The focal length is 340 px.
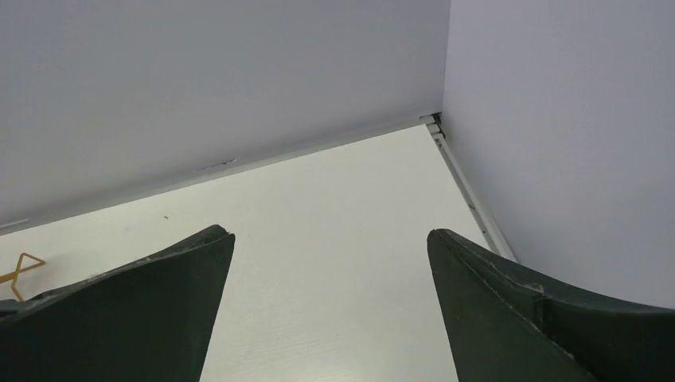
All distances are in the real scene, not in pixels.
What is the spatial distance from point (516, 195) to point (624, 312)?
51.6cm

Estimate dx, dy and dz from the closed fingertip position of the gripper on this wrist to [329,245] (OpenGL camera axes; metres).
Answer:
(-0.006, -0.080, -0.455)

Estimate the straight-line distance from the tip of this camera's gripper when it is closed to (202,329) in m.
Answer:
0.06

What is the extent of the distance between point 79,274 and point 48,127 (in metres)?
0.28

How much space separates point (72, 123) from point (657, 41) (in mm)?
815

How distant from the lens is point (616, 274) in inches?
13.84

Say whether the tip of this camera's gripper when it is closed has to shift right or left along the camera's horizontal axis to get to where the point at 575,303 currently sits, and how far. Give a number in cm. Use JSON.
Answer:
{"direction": "right", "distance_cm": 4.7}

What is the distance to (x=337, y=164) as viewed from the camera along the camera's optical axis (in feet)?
2.36

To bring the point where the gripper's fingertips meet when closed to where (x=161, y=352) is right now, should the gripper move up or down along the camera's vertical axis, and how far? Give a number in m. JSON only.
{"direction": "down", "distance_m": 0.024}

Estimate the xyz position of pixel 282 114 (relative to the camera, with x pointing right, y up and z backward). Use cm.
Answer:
(-10.6, 15.2, -69.2)

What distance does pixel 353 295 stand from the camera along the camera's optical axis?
0.54 m

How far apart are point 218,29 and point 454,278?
22.14 inches

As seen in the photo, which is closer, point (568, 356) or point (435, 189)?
point (568, 356)

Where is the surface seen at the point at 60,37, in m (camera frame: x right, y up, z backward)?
(-0.414, 0.230, -0.513)

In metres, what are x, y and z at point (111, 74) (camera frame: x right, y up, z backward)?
(-0.374, 0.193, -0.570)

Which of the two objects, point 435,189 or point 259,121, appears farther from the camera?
point 259,121

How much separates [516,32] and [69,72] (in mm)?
671

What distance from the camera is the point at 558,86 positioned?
37.0 cm

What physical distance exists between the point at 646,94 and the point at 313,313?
47.3cm

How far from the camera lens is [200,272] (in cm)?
11.3

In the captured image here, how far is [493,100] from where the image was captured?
51.5 cm

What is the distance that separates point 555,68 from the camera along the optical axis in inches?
14.46

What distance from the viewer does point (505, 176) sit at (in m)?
0.53

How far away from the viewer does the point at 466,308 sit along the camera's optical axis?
0.11m

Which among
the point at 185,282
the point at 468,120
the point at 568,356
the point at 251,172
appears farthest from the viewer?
the point at 251,172

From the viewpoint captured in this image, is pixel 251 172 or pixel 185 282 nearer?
pixel 185 282

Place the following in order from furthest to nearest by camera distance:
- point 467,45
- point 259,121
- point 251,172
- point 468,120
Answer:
1. point 251,172
2. point 259,121
3. point 468,120
4. point 467,45
